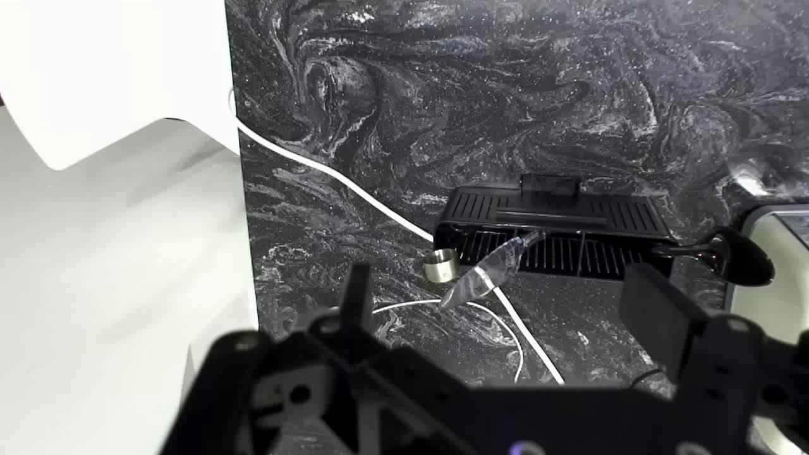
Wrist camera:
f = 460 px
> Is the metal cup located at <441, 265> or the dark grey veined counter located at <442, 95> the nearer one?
The metal cup
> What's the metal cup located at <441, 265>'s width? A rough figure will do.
4 centimeters
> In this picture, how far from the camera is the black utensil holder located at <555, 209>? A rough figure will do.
54 centimeters
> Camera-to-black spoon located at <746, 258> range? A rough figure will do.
43 centimeters
